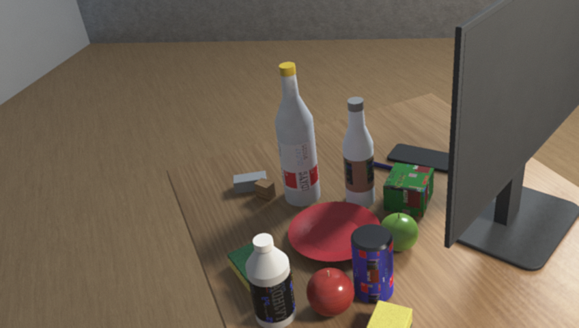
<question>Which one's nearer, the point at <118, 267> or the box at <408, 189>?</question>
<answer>The box at <408, 189> is in front.</answer>
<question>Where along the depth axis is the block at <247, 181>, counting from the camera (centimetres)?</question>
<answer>Approximately 120.3 centimeters.</answer>
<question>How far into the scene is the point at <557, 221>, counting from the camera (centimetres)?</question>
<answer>That's 101.2 centimeters.</answer>
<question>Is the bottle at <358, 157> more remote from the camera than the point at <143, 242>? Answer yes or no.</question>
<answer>No</answer>
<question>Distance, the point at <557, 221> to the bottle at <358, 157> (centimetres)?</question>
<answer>approx 38.1 centimeters</answer>
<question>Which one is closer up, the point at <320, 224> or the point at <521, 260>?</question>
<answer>The point at <521, 260>, by the look of it.</answer>
